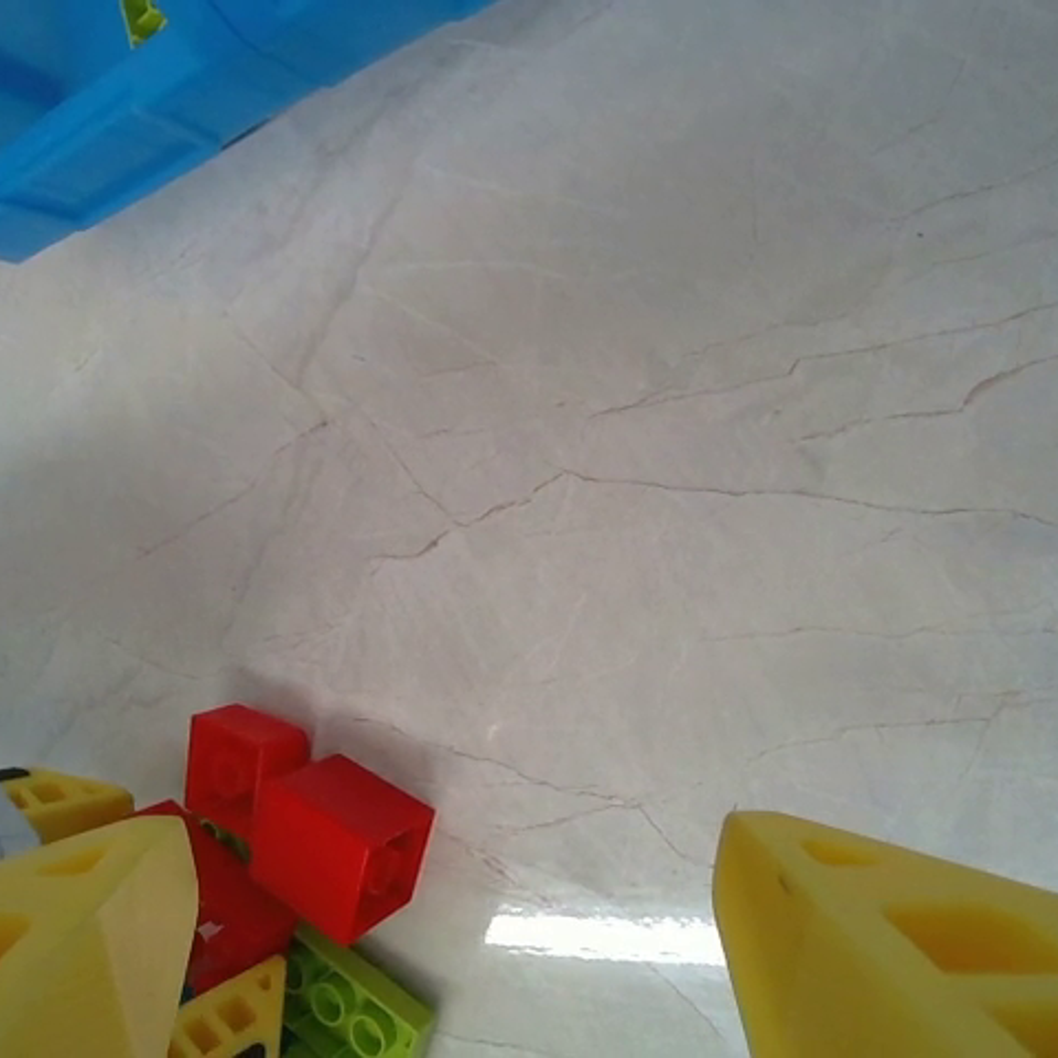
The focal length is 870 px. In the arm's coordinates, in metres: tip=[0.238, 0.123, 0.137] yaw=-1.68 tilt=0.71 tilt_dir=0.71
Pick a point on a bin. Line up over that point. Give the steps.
Bin: pixel (73, 133)
Spot straight below the gripper: (746, 679)
Gap right in the picture ≈ -0.166 m
Gap up in the picture ≈ 0.149 m
Picture right, in the arm's axes = (cos(yaw), sin(yaw)) = (cos(-1.68), sin(-1.68)) = (-0.109, -0.994)
Picture up, in the arm's axes = (-sin(yaw), cos(yaw)) = (0.994, -0.109)
Move = gap right × picture right + gap up × picture up = -0.166 × (-0.109, -0.994) + 0.149 × (0.994, -0.109) = (0.166, 0.149) m
New position = tip + move = (0.238, 0.123) + (0.166, 0.149) = (0.404, 0.272) m
Length of the move = √(0.166² + 0.149²) = 0.223 m
Lined up already (within 0.02 m)? 0.223 ≥ 0.02, so no
